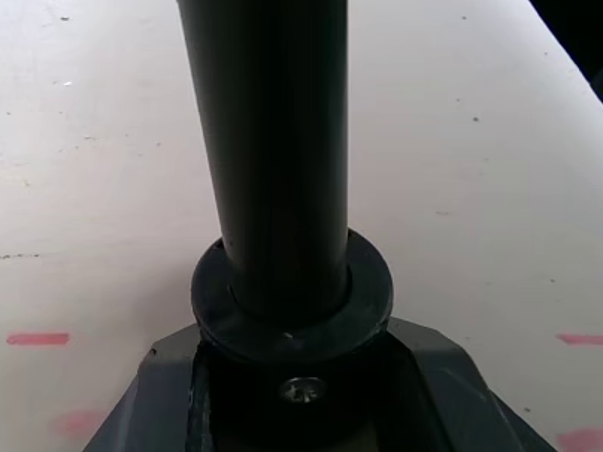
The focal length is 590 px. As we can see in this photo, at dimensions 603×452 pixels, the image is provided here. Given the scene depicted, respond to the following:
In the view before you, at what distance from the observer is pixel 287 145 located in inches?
2.48

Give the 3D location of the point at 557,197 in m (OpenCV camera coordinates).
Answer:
(0.058, -0.006, 0.142)

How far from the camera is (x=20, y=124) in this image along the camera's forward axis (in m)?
0.147

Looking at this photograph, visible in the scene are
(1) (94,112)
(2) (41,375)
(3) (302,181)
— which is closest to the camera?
(3) (302,181)

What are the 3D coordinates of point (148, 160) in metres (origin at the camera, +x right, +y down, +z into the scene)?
(-0.037, -0.016, 0.140)

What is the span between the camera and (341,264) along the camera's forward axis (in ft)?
0.257

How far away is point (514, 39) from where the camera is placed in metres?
0.192

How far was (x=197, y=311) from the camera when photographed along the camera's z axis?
79 millimetres

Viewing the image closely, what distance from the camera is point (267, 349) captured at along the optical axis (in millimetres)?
75

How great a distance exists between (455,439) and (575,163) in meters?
0.107

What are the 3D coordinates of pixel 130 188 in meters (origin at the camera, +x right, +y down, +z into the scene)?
(-0.039, -0.009, 0.132)

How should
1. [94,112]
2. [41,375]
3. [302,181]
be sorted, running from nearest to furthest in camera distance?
[302,181]
[41,375]
[94,112]

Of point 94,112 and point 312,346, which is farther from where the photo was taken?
point 94,112

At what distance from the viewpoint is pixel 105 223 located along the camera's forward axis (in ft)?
0.407

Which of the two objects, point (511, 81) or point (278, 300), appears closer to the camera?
point (278, 300)

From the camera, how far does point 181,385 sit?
0.071 meters

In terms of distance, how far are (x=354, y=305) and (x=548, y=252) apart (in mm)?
66

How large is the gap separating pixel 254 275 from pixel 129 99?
100 mm

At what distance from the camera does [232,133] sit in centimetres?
6.3

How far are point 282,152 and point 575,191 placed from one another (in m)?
0.103

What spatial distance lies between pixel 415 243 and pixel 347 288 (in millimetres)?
48

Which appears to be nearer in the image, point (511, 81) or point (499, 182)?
point (499, 182)
